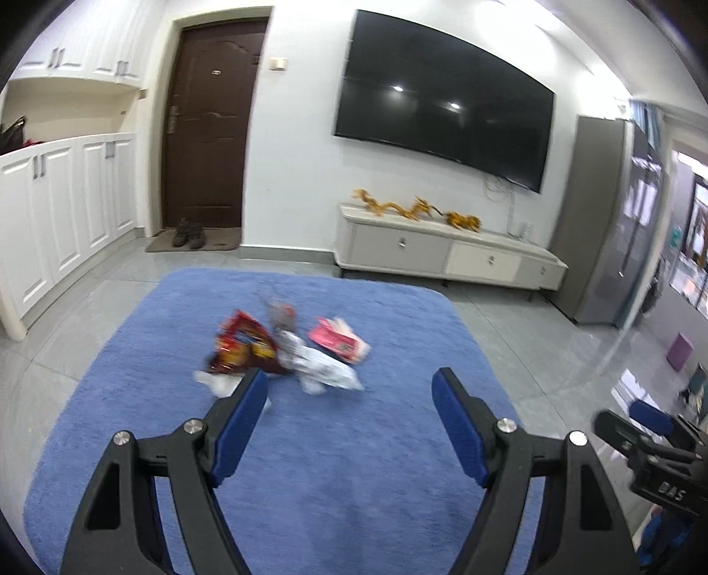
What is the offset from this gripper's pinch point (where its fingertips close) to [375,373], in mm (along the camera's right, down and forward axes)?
(33, 62, 209)

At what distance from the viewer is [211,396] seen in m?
0.264

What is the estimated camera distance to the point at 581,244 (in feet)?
5.066

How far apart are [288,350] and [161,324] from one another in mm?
228

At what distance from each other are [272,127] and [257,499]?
1659mm

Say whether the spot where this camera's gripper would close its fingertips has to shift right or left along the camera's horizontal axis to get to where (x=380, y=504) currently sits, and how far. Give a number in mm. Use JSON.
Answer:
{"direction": "right", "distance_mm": 27}

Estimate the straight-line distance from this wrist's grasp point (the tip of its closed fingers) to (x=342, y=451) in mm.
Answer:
158

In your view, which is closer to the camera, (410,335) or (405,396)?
(405,396)

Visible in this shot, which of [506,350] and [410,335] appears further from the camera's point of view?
[506,350]

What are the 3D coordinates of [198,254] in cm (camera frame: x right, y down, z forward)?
(-104.9, -29.8, 165.4)

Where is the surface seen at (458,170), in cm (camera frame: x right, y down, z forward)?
(71.0, -83.9, 154.0)

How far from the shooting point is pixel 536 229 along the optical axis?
5.985ft

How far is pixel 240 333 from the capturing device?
323 mm

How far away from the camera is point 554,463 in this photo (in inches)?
2.12

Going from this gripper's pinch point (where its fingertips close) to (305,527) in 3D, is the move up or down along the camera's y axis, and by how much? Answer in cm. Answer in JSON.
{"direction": "down", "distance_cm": 15.5}

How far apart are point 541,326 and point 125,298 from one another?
257.6 cm

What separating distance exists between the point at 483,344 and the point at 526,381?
0.305m

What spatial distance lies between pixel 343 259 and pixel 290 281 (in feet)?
3.244

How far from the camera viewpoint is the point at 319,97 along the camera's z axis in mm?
1240

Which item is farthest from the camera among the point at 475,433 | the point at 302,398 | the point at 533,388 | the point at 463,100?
the point at 463,100

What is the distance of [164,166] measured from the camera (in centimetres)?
175.5

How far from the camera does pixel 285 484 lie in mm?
196

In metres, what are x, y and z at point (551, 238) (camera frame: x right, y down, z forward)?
(1.774, -0.524, 1.873)

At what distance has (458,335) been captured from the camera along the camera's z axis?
1.433 ft

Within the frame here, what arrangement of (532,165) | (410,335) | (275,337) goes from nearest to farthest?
1. (275,337)
2. (410,335)
3. (532,165)

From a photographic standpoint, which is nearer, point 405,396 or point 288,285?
point 405,396

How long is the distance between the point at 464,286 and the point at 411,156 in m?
0.970
